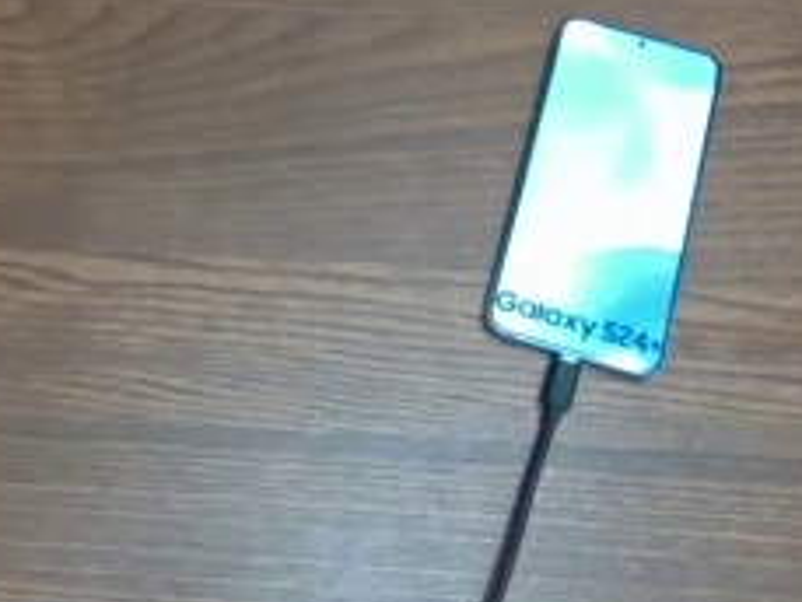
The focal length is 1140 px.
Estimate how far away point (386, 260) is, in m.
0.484
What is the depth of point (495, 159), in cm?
50.2
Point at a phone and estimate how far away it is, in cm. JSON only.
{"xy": [593, 250], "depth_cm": 48.2}
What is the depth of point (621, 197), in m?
0.490
